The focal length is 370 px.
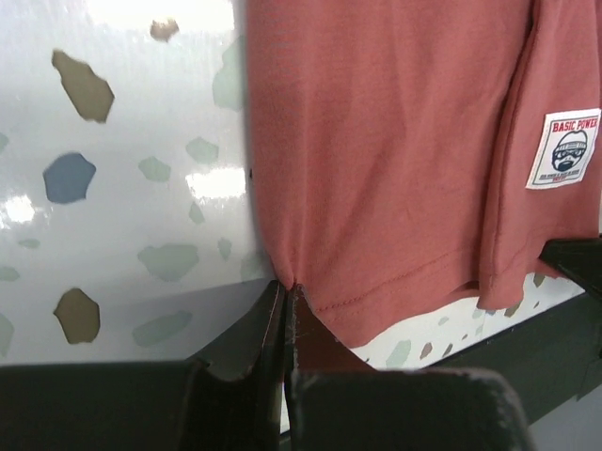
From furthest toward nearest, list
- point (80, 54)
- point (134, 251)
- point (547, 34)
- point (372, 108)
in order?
1. point (547, 34)
2. point (372, 108)
3. point (134, 251)
4. point (80, 54)

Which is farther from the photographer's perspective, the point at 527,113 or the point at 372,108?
the point at 527,113

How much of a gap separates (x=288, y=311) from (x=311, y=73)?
8.2 centimetres

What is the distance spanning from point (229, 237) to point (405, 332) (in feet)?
0.391

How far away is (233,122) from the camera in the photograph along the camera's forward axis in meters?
0.123

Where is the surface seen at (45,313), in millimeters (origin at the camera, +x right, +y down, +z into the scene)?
(-81, 26, 113)

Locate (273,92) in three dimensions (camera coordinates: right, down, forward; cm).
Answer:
(-1.1, -4.6, 12.3)

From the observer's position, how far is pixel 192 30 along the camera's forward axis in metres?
0.109

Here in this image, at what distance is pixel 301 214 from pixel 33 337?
96 millimetres

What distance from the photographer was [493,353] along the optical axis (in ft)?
0.825

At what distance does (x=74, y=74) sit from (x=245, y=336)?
3.31 inches

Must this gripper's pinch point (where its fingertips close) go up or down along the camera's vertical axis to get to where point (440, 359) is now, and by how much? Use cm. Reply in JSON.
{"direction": "down", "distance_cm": 5.7}

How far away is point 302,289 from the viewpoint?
130 millimetres

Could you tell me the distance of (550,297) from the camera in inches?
10.70

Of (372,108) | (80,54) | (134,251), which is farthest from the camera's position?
(372,108)

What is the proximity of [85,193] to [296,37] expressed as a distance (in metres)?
0.083

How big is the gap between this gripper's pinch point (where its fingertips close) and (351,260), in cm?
3.1

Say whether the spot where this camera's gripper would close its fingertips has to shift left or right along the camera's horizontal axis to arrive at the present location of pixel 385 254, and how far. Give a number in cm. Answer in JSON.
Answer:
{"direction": "right", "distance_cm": 4.4}

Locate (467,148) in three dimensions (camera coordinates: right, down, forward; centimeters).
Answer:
(7.8, -3.9, 17.7)

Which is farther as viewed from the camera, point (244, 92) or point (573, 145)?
point (573, 145)

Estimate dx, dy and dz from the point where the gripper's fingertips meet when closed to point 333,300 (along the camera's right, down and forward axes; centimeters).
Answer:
(2.0, 0.7, 1.3)

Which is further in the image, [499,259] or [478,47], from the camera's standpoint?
[499,259]

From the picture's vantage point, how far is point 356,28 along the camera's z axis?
132 millimetres

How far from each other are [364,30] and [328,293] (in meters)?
0.105

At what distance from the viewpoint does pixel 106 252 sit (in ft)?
0.381

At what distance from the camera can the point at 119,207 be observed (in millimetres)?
114

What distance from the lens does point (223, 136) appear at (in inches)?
4.82
